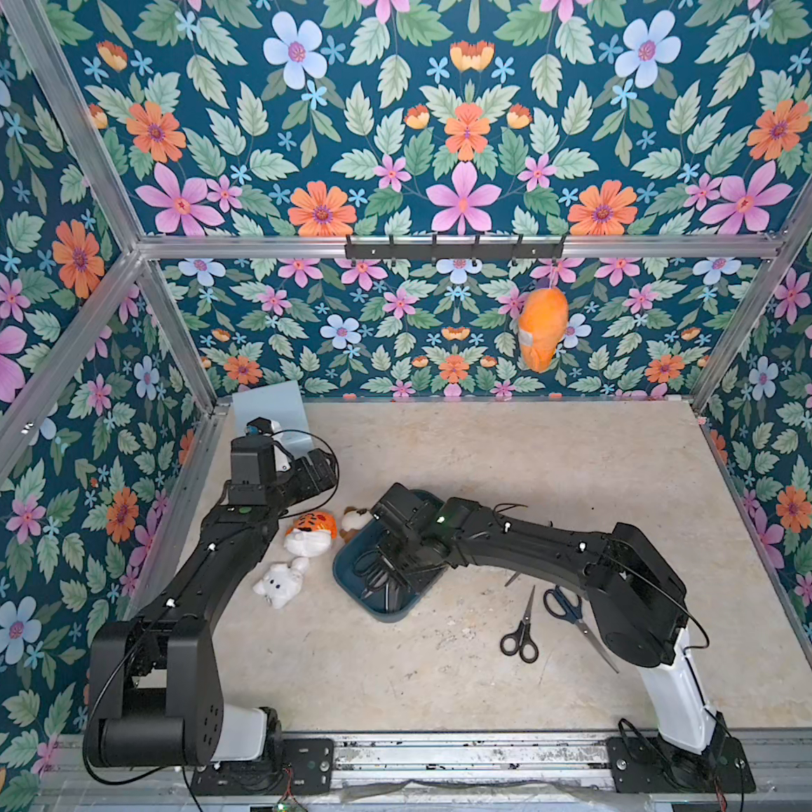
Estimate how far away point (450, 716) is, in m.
0.800
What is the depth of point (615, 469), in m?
1.111
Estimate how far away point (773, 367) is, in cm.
101.3
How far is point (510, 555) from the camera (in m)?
0.599
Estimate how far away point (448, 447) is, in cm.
114.0
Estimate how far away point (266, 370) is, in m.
1.203
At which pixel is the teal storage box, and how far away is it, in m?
(355, 547), 0.919 m
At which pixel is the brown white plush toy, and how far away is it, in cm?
(355, 520), 98.9 cm
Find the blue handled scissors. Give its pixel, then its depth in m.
(566, 601), 0.908 m
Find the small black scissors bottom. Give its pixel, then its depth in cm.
(522, 642), 86.6 cm
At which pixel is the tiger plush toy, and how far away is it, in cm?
(313, 533), 94.0 cm
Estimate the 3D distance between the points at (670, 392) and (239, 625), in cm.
108.7
